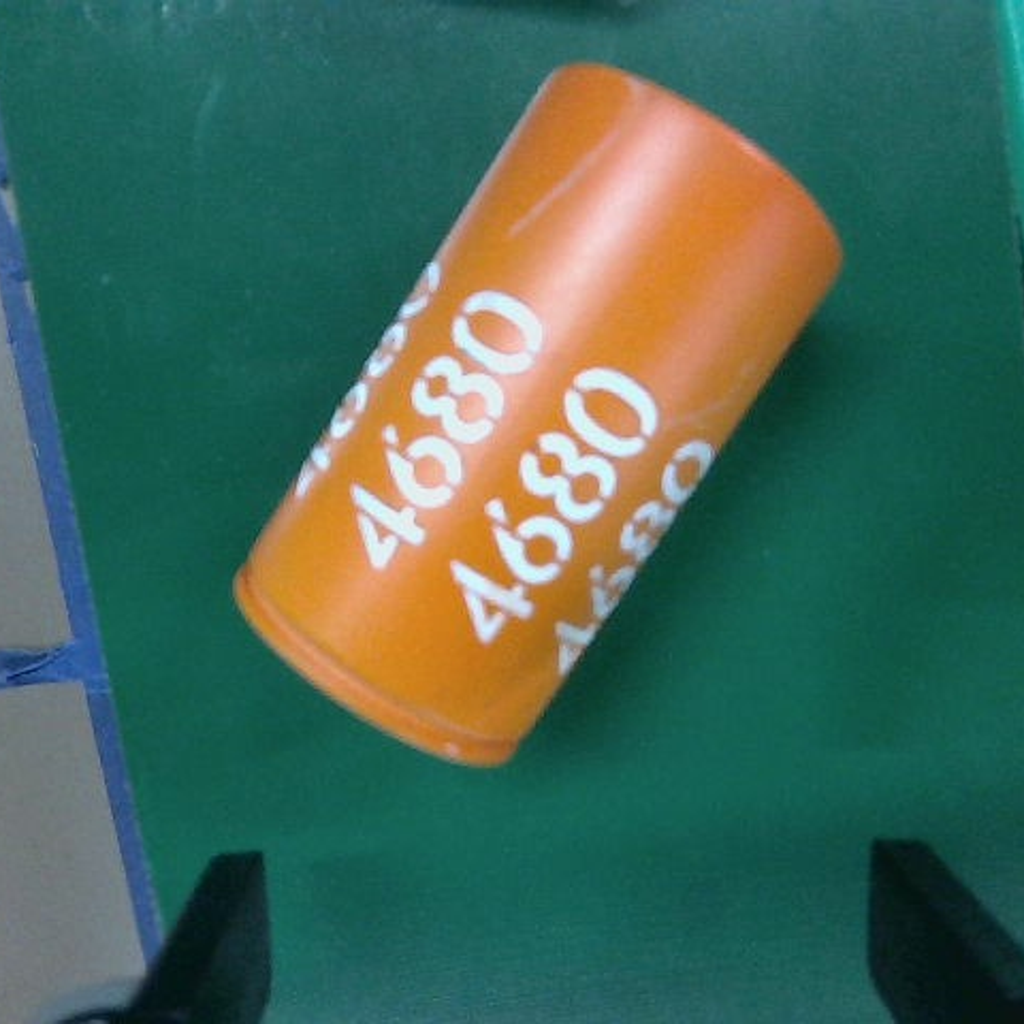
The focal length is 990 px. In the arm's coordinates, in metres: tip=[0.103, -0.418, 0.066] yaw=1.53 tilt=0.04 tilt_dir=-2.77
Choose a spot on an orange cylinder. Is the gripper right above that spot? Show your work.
Orange cylinder: pixel (634, 265)
Going straight down, the gripper lands at: (561, 869)
Offset right in the image ~ 0.007 m
Offset up in the image ~ 0.088 m
Image right, in the arm's axes = (cos(yaw), sin(yaw)) = (cos(1.53), sin(1.53)) = (0.041, 0.999)
Image up, in the arm's axes = (-sin(yaw), cos(yaw)) = (-0.999, 0.041)
Move = offset right * image right + offset up * image up = 0.007 * (0.041, 0.999) + 0.088 * (-0.999, 0.041) = (-0.088, 0.011) m
Goal = tip + move = (0.103, -0.418) + (-0.088, 0.011) = (0.015, -0.407) m
Distance to move = sqrt((-0.088)**2 + 0.011**2) = 0.089 m
Lined up (within 0.02 m)? 0.089 >= 0.02, so no
